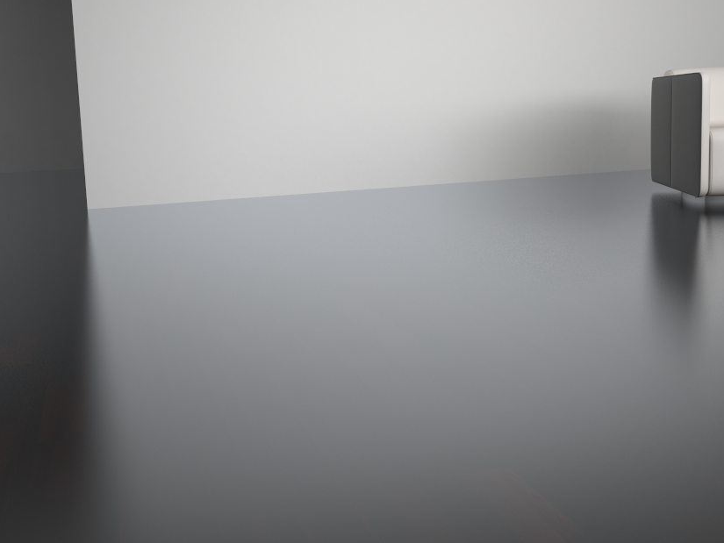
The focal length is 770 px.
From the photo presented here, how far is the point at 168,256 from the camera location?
301 centimetres

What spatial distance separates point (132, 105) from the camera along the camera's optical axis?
4.59 m

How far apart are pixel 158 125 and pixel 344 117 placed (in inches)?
47.3

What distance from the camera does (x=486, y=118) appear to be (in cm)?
538

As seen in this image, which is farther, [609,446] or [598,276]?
[598,276]

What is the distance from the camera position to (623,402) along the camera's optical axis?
1.44 metres

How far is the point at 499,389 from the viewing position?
153 centimetres

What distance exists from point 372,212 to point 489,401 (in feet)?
8.64

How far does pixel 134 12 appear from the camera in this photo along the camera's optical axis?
449 cm

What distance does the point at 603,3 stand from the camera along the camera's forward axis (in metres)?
5.51

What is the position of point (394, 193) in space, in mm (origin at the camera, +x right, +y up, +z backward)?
(206, 497, -4884)

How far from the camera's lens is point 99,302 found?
7.62 feet

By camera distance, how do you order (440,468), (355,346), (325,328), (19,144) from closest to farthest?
(440,468)
(355,346)
(325,328)
(19,144)

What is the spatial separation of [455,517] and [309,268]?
1681mm

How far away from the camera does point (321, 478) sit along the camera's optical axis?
119cm

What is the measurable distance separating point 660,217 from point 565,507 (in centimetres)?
276

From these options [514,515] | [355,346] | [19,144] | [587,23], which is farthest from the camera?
[19,144]

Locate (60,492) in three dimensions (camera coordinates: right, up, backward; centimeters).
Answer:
(-45, -33, -118)

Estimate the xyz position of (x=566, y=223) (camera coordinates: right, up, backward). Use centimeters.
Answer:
(92, 22, -348)

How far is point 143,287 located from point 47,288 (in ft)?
1.07

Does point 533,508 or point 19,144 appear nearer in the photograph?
point 533,508

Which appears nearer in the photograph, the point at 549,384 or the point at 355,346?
the point at 549,384

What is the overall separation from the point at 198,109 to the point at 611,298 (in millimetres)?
3263
